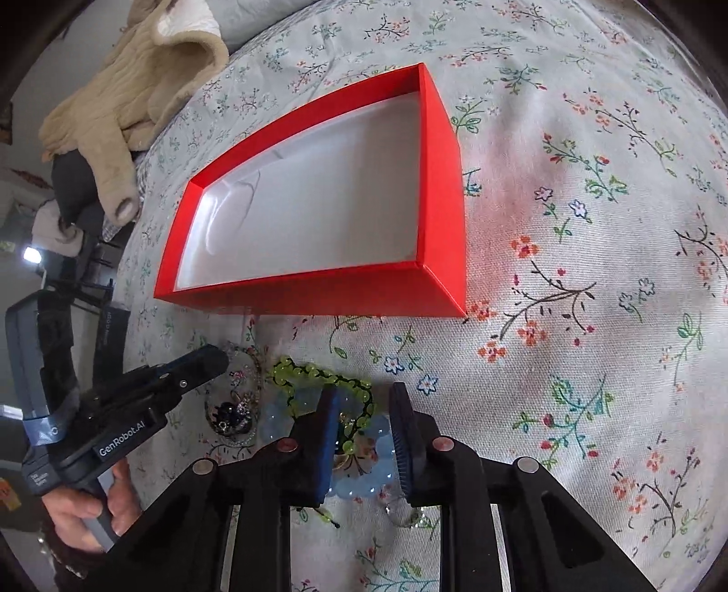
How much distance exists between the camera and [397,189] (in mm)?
86

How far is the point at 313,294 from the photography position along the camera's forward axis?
96 mm

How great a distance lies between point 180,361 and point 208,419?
5.4 centimetres

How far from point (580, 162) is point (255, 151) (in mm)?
176

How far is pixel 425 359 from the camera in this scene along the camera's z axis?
114 millimetres

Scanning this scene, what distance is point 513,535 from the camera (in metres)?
0.049

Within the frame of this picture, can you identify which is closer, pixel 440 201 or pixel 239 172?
pixel 440 201

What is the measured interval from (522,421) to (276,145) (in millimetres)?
177

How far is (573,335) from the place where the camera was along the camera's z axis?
8.8 centimetres

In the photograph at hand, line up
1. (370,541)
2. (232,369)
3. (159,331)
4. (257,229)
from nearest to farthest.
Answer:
(370,541) → (257,229) → (232,369) → (159,331)

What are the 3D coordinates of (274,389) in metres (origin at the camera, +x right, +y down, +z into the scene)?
(-0.050, 0.038, 0.146)

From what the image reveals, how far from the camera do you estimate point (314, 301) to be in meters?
0.108

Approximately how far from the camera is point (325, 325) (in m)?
0.136

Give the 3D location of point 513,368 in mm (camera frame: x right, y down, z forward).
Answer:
(59, 19, 99)

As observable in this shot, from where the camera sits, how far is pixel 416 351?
0.381ft

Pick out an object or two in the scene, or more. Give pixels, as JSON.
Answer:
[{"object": "blue bead bracelet", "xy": [364, 454]}]

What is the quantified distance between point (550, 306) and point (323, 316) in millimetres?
105

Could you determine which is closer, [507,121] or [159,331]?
[507,121]
